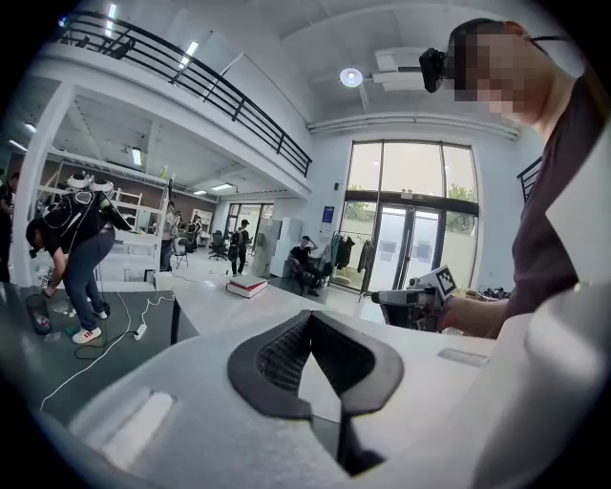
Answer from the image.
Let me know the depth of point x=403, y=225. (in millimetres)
It's roughly 3101mm from the lens.
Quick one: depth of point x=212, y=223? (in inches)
255in or so.
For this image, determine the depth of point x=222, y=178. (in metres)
Looks like 3.63m.
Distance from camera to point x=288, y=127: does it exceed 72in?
Yes
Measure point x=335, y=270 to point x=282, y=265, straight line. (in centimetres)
I'd say 147cm.
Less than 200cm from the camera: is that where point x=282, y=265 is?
No
